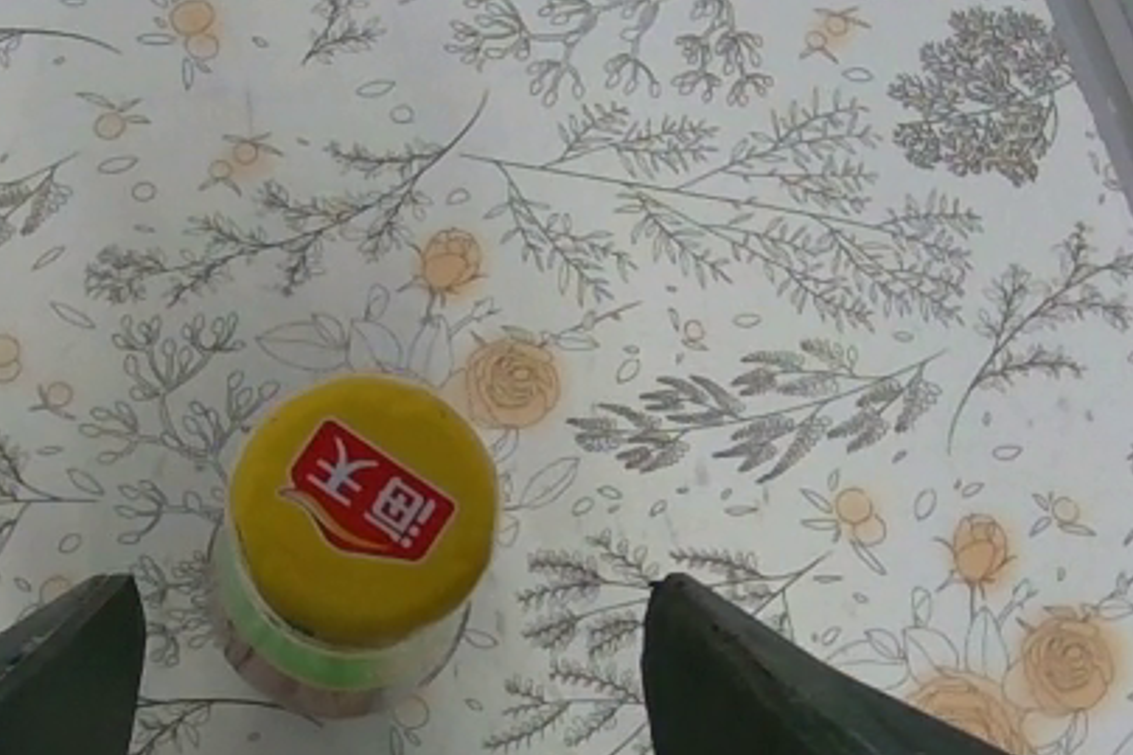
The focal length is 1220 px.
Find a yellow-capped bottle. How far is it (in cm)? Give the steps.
Position in the image: (360, 537)
Endpoints: (227, 504), (475, 586)
Size in the image = sqrt((475 - 227)**2 + (586 - 504)**2) = 261 px
Real size ~ 3.1 cm
Depth = focal length * real size / size in the image = 1220 * 3.1 / 261 = 14.5 cm
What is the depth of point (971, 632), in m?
0.342
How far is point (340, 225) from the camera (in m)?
0.352
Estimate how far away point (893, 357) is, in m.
0.357
